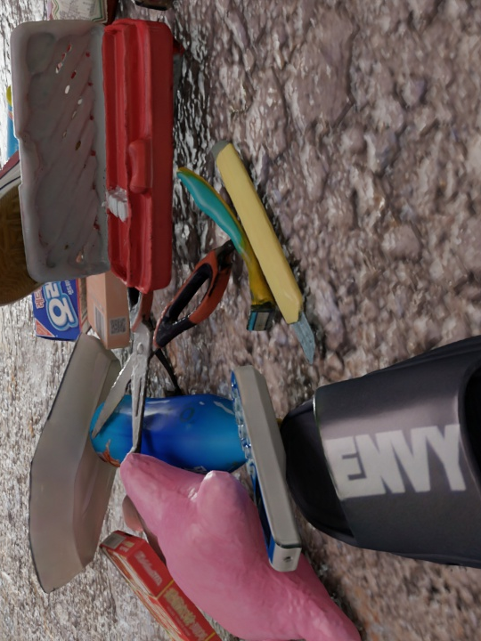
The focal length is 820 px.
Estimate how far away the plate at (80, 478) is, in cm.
77.9
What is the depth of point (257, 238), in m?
0.537
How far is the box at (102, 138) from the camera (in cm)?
61.3
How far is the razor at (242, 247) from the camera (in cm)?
57.4
